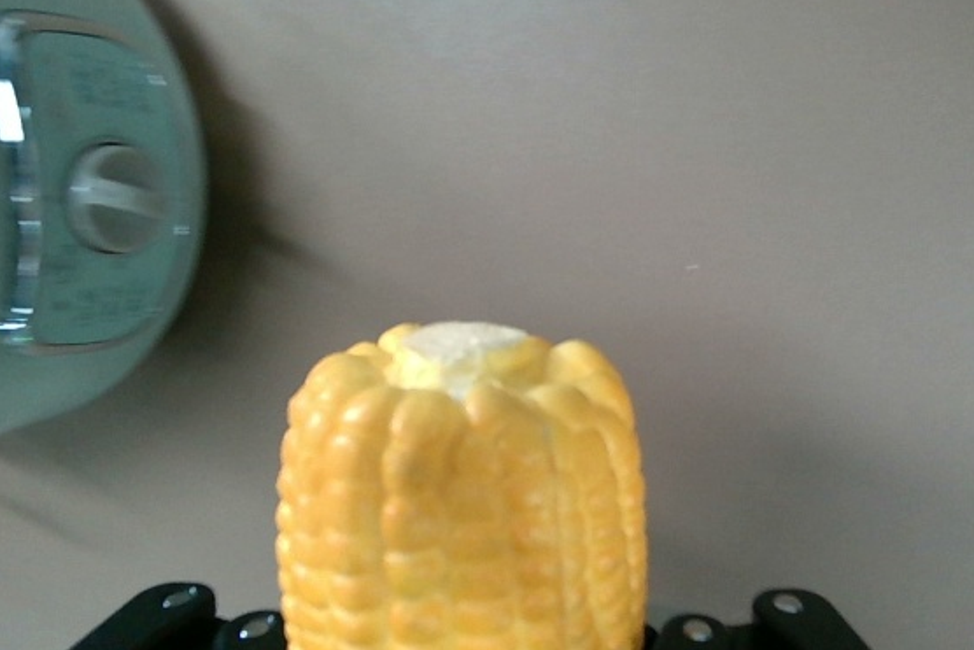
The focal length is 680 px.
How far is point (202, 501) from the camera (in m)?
0.36
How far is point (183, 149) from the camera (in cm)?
28.1
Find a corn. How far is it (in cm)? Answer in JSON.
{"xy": [463, 547], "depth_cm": 8.1}
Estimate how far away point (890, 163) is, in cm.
28.7
